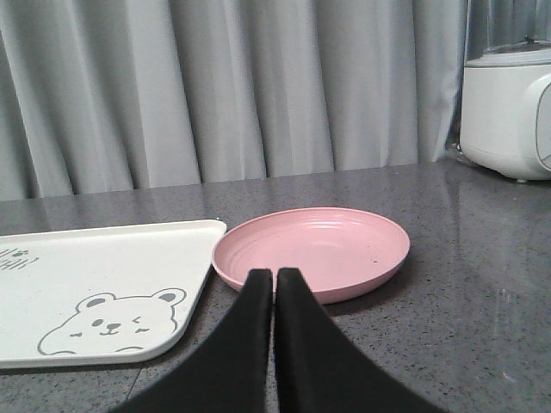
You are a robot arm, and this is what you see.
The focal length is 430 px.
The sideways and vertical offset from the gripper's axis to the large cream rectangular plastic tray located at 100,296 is 6.7 inches left and 6.9 inches down.
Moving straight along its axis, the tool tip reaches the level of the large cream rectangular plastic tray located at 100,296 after 10.2 inches.
